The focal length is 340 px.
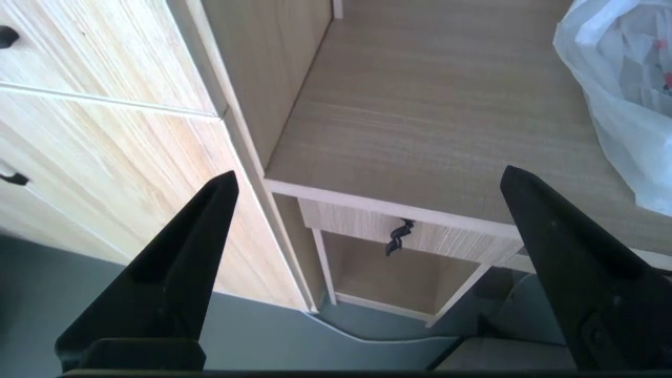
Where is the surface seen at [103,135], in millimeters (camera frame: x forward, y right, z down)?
(379, -257, -68)

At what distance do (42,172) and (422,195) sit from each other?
557 millimetres

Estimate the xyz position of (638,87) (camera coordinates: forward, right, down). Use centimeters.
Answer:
(46.0, 41.4, -15.0)

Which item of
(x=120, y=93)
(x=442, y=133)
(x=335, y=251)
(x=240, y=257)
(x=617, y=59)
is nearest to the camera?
(x=120, y=93)

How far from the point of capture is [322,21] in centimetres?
52.5

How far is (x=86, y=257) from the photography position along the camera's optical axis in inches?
48.18

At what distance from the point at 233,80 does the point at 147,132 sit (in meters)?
0.125

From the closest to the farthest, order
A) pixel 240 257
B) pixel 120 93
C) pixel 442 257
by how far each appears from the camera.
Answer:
pixel 120 93, pixel 240 257, pixel 442 257

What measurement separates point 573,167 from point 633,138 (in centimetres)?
6.6

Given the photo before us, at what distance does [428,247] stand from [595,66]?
1.086 feet

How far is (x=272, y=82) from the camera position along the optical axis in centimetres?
38.6

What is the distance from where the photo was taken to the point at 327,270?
770 mm

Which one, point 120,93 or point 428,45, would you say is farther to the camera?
point 428,45

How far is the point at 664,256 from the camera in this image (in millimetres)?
350

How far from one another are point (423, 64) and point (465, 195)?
0.755 feet

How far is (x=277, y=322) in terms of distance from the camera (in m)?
1.049

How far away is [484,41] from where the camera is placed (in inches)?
21.04

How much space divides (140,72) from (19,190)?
549 mm

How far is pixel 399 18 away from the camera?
57.3 centimetres

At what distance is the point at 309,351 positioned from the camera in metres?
1.001

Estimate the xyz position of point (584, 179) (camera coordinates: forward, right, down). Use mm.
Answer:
(397, 293, -22)

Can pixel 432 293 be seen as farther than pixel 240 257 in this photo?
Yes

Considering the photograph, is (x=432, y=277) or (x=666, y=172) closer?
(x=666, y=172)
